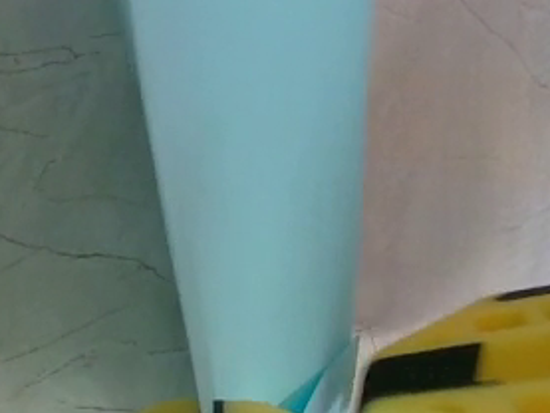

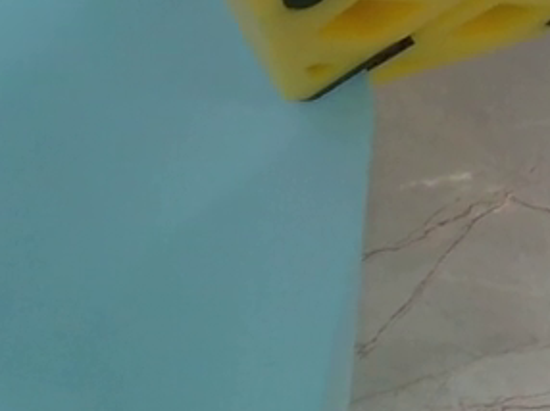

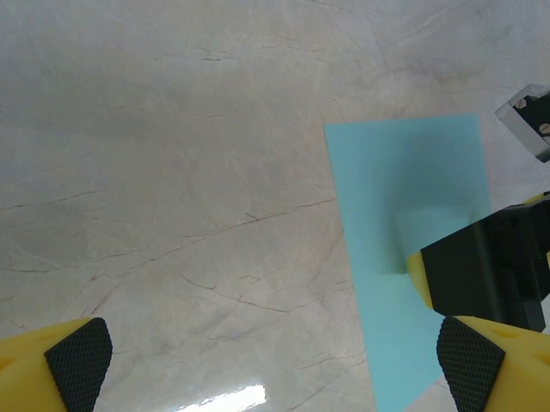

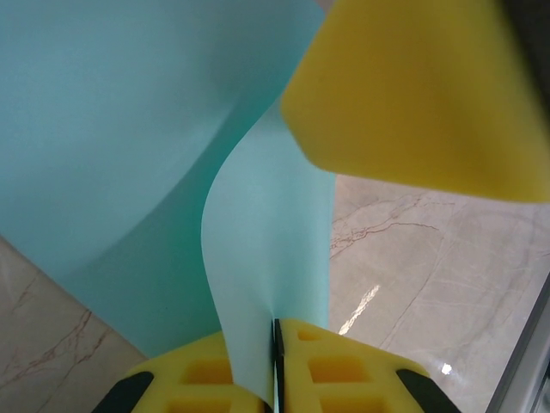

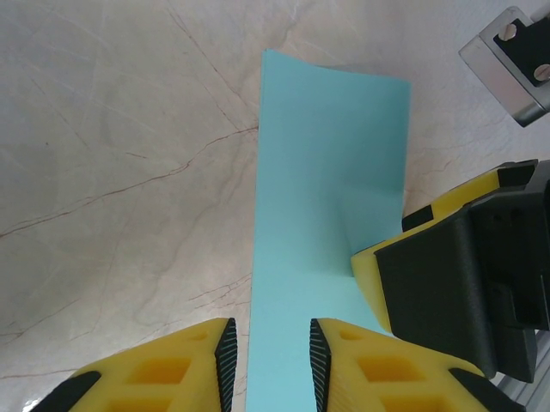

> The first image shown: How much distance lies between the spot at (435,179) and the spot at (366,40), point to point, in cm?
5.1
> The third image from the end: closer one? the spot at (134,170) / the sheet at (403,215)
spot at (134,170)
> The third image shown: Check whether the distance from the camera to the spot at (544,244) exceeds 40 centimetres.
no
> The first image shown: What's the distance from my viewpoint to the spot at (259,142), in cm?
13.2
